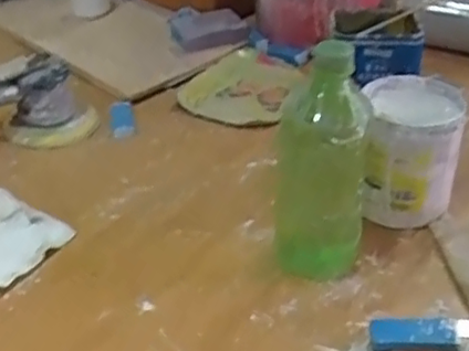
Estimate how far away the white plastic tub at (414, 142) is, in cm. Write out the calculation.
Edge pixels: (414, 75), (414, 228)
Actual size: about 15.1 cm
Size in the image = 228 - 75 = 153 px
Focal length: about 690 px
Depth = focal length * actual size / size in the image = 690 * 15.1 / 153 = 68.1 cm
